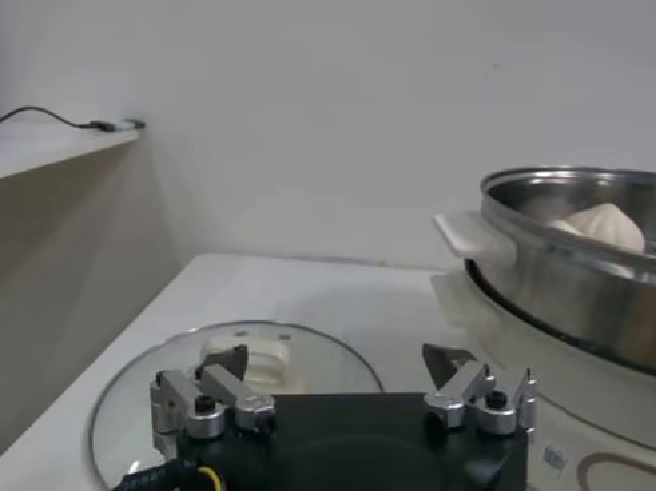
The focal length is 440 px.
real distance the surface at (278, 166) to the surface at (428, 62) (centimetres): 27.1
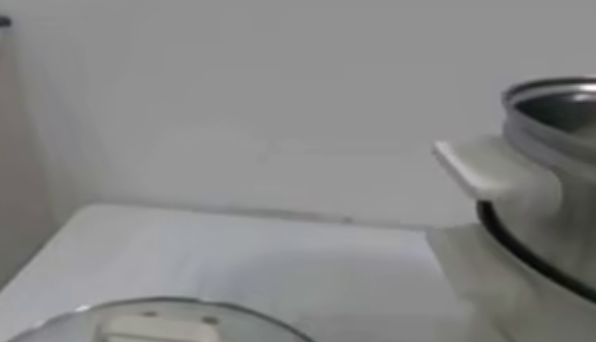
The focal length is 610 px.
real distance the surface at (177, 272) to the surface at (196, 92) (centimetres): 21.7
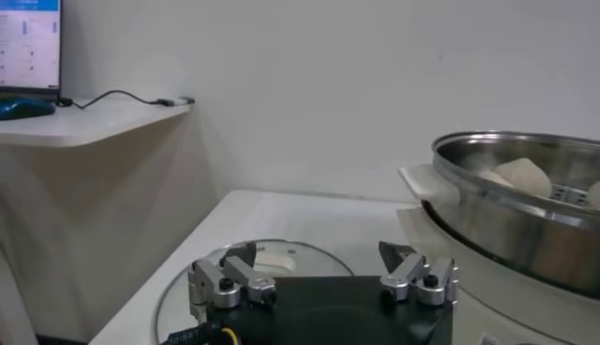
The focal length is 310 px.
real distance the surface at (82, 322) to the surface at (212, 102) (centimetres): 94.7
